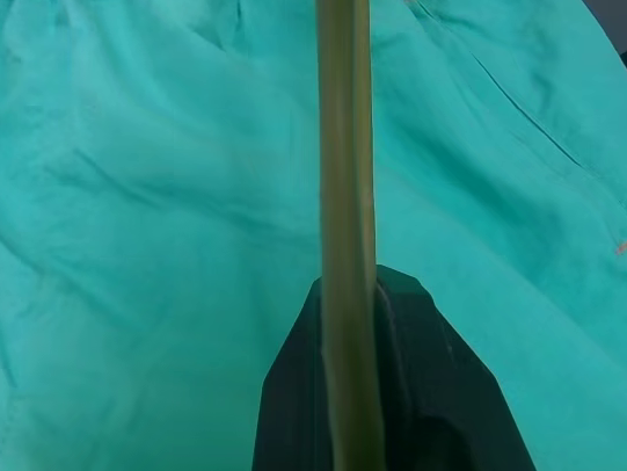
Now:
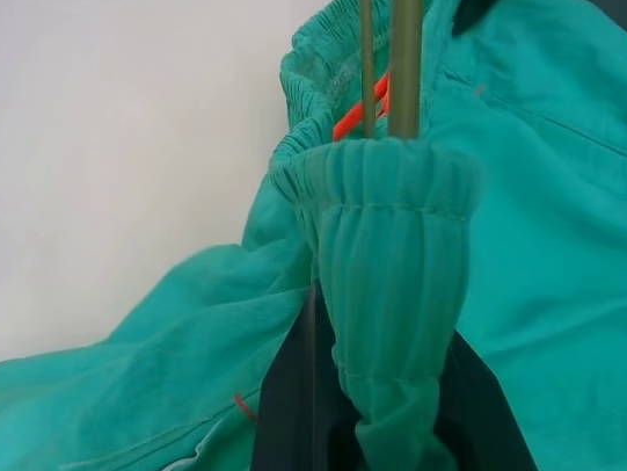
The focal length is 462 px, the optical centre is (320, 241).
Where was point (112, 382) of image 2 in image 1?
out of view
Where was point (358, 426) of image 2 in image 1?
moved
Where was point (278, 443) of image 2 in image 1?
on the gripper
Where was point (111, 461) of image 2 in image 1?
out of view
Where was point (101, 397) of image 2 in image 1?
out of view
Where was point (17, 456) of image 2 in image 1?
out of view
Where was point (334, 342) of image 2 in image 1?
on the gripper
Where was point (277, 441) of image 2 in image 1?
on the gripper
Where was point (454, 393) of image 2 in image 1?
on the gripper
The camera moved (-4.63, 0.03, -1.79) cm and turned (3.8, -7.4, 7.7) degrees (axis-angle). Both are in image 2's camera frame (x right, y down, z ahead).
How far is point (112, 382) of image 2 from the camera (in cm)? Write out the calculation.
Same point in image 1: out of view, so can't triangulate
Depth by eye ≈ 12.0 cm
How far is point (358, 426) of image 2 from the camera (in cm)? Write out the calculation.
Same point in image 1: it moved, so can't triangulate
Depth by eye ≈ 5.9 cm
